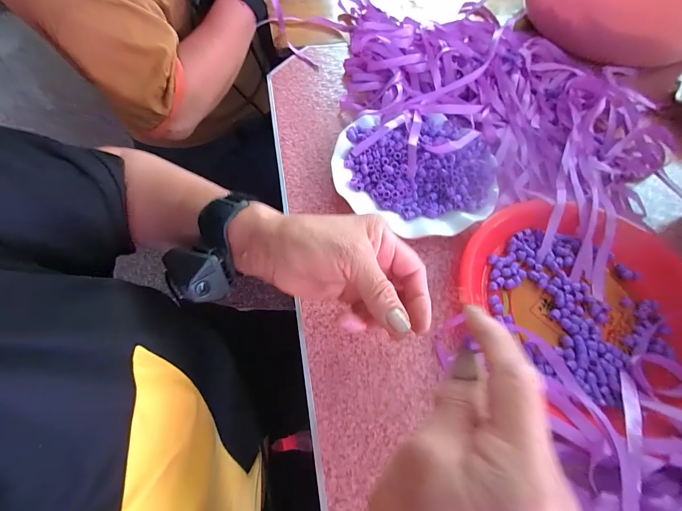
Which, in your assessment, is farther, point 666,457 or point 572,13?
point 572,13

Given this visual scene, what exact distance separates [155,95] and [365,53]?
28.2 centimetres

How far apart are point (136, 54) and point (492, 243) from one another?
44.7 centimetres

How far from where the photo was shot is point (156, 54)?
14.12 inches

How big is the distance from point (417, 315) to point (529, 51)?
0.444 m

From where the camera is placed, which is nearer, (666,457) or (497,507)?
(497,507)

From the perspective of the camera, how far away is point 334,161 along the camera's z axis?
0.351 meters

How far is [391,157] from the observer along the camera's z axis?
1.142 ft

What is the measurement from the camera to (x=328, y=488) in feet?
0.754

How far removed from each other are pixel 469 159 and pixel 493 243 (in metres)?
0.103

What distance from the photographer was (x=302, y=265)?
210 millimetres

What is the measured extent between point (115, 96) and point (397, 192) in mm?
358

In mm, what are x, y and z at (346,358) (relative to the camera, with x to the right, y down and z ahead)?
(5, 92, 273)

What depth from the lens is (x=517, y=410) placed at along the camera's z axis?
0.411 feet

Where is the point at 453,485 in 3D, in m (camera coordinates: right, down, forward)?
(0.043, 0.089, 0.118)

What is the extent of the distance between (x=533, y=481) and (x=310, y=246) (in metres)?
0.156

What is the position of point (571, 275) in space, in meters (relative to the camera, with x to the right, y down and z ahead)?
(0.229, 0.020, 0.304)

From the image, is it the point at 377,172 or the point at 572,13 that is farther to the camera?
the point at 572,13

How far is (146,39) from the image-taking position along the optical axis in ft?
1.140

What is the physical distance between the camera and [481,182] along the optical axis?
336 millimetres

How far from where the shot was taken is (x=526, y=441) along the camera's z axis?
0.119m

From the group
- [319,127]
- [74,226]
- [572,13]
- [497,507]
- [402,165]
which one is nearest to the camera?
[497,507]

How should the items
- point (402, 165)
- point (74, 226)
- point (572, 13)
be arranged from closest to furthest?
point (74, 226) → point (402, 165) → point (572, 13)
